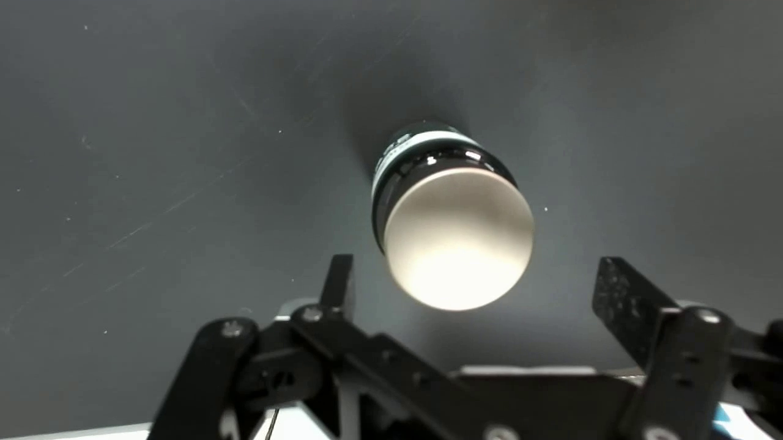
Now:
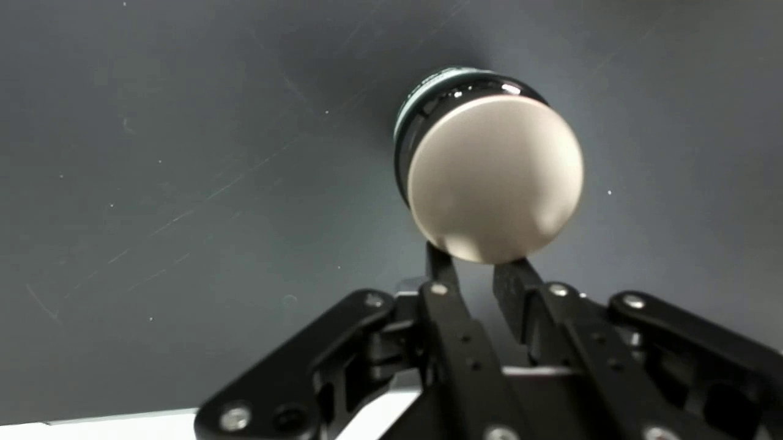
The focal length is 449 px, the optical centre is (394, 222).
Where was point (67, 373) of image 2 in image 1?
[19, 390]
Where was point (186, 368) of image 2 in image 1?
[142, 383]
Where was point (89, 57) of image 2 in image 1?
[48, 76]
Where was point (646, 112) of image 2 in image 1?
[577, 133]
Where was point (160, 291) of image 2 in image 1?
[117, 304]
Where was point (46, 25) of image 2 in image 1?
[6, 45]
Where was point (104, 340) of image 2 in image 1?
[59, 355]
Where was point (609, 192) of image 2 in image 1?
[548, 207]
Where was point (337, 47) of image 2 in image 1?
[291, 70]
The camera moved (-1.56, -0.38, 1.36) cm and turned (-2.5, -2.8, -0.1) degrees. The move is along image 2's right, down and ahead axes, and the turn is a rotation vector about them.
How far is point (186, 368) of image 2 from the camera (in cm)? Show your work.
Same point in image 1: (142, 383)
Lens distortion: small
Corrected for the turn = (142, 383) rotated by (2.5, 2.8, 0.1) degrees = (173, 357)
Shift in x = 173 - 186 = -13 px
Pixels from centre = 173 - 394 = -221 px
Depth = (focal length * move right - pixels from centre * move ahead) / shift = (449 * (-1.56) - (-221) * 1.36) / (-13) = (-700.44 - (-300.56)) / (-13) = -399.88 / (-13) = 30.8 cm
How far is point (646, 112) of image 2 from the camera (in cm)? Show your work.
Same point in image 1: (577, 133)
Lens distortion: small
Corrected for the turn = (577, 133) rotated by (2.5, 2.8, 0.1) degrees = (605, 111)
Shift in x = 605 - 646 = -41 px
Pixels from centre = 605 - 394 = 211 px
Depth = (focal length * move right - pixels from centre * move ahead) / shift = (449 * (-1.56) - 211 * 1.36) / (-41) = (-700.44 - 286.96) / (-41) = -987.4 / (-41) = 24.1 cm
